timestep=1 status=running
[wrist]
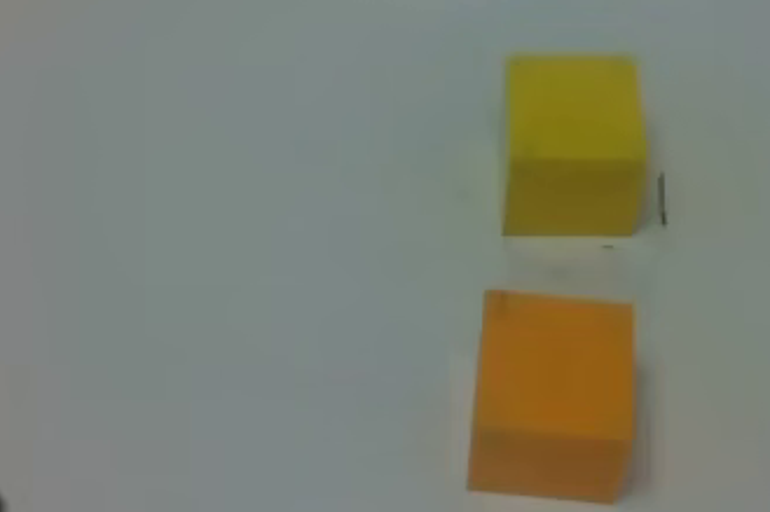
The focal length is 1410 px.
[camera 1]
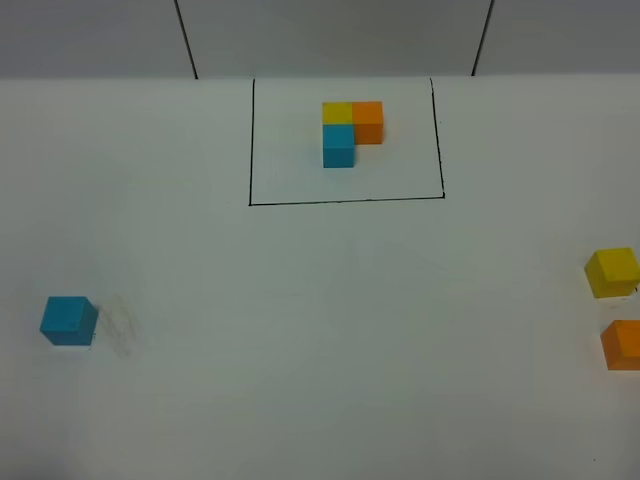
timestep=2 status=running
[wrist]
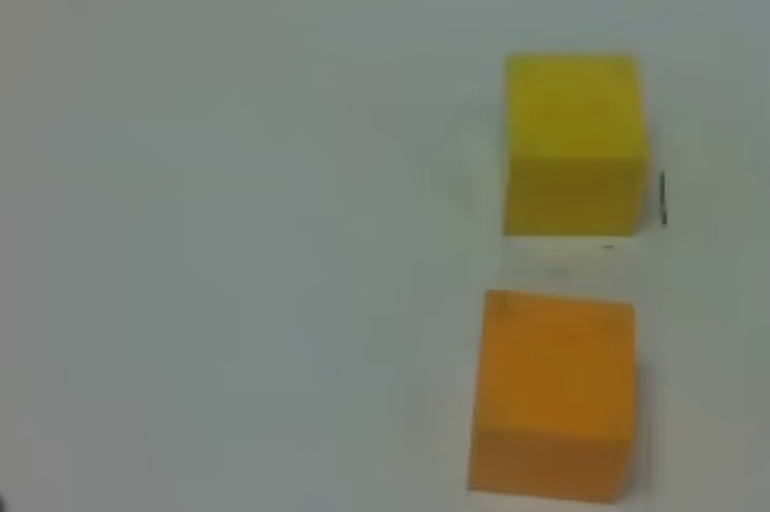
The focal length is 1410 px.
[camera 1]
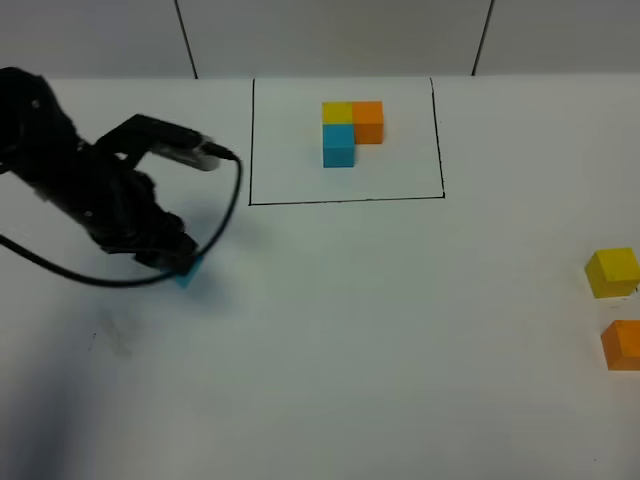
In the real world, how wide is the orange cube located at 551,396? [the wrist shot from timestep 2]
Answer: Approximately 4.0 centimetres.
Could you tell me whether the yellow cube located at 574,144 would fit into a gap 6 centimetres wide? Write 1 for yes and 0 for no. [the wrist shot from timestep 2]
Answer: 1
